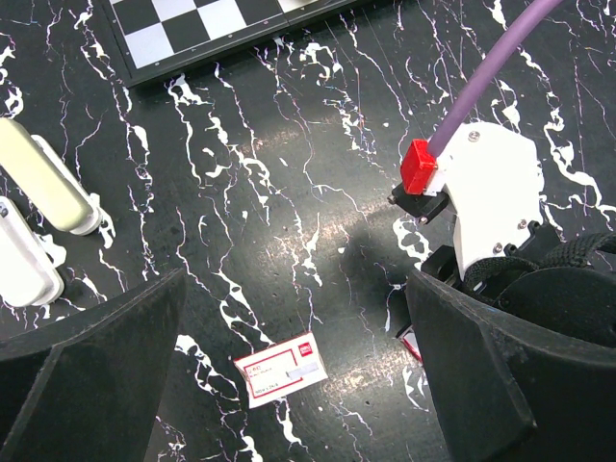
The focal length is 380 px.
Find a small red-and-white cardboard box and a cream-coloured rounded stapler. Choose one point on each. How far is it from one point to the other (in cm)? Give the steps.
Small red-and-white cardboard box: at (290, 366), depth ~ 30.3 cm
Cream-coloured rounded stapler: at (29, 159), depth ~ 29.3 cm
Offset across the image ~ 26.3 cm
Depth offset = 30.3 - 29.3 = 1.0 cm
Distance = sqrt(offset across the image**2 + depth offset**2) = sqrt(26.3**2 + 1.0**2) = 26.3 cm
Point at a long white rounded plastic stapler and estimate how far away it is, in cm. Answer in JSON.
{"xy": [31, 281], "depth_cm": 28.8}
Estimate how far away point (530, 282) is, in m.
0.157
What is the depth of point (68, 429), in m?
0.075
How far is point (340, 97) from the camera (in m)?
0.356
